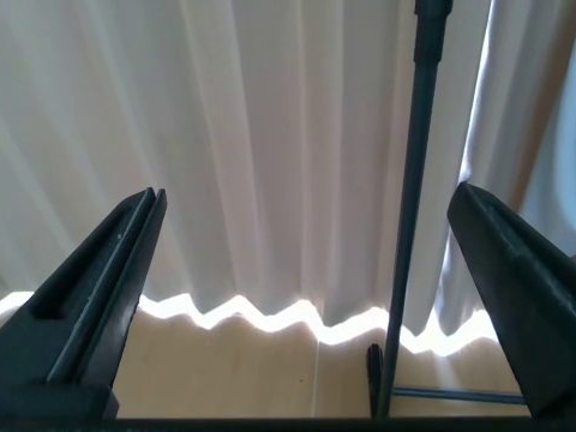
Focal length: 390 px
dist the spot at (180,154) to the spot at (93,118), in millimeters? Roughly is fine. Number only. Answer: 174
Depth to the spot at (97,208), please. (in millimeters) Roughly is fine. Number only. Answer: 854
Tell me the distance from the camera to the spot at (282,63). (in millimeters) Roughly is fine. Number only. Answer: 642
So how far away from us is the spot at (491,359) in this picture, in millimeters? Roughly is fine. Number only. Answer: 915
